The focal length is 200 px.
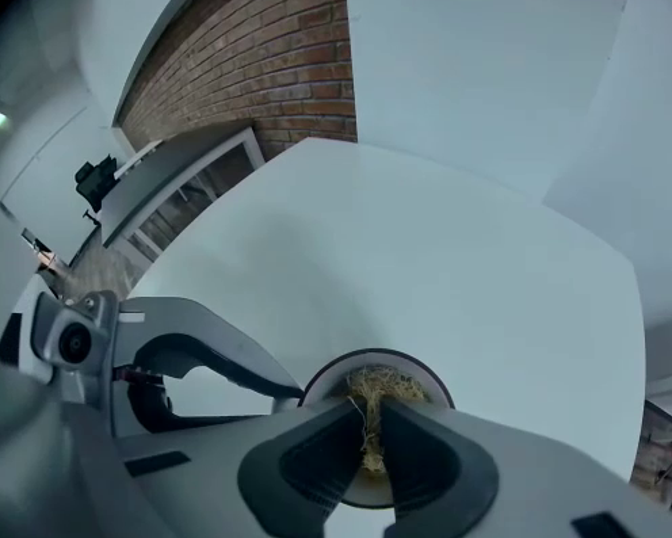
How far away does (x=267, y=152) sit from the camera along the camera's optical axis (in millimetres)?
1001

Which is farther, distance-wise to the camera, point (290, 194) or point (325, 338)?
point (290, 194)

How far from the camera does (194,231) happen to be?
0.371 meters

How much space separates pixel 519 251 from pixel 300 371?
324 mm

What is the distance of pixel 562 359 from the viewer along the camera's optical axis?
12.9 centimetres

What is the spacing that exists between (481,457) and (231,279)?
0.312 meters

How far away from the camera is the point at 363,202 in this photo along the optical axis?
31.8cm

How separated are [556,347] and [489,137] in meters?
0.340

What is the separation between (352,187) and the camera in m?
0.346

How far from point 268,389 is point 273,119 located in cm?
103.2

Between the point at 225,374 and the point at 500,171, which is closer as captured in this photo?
the point at 225,374

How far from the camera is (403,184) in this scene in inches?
13.02

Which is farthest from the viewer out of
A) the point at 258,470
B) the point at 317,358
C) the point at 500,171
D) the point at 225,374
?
the point at 500,171

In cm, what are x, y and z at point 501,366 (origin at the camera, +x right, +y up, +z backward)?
(16.6, -9.7, -14.9)

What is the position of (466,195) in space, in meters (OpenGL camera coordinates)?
(0.214, 0.130, -0.295)

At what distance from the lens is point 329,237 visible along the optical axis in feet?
0.942

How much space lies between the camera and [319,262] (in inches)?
10.49

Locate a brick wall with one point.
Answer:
[251, 44]
